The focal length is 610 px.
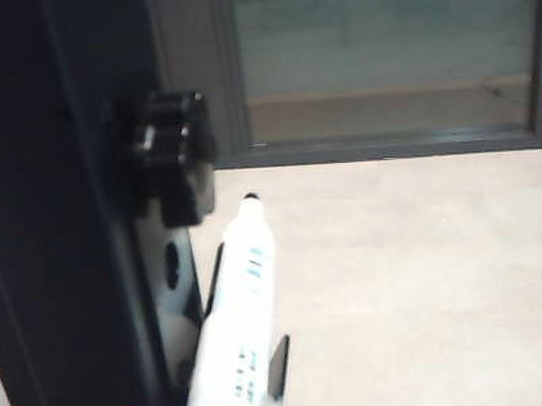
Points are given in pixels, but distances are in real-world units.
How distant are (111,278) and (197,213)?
0.053 feet

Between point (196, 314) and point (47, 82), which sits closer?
point (47, 82)

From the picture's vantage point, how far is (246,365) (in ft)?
0.378

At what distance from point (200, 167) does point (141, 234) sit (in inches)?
0.53

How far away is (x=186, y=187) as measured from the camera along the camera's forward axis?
0.296ft

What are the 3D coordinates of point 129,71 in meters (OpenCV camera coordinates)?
(-0.021, -0.019, 0.089)

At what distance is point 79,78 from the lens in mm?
77

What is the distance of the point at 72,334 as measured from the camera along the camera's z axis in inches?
3.69

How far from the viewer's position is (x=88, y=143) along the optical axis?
0.261ft

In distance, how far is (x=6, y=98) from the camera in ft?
0.251

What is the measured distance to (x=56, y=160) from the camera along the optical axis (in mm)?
80

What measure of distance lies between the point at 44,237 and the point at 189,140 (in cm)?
2.5

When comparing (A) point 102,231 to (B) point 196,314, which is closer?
(A) point 102,231

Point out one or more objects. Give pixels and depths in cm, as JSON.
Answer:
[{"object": "small black bracket", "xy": [173, 151], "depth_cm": 8.8}, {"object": "pen", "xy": [234, 379], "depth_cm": 11.1}]

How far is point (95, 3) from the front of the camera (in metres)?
0.080

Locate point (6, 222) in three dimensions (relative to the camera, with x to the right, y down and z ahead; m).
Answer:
(-0.037, 0.003, 0.086)

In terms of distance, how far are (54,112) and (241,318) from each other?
0.061m

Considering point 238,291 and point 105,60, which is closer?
point 105,60
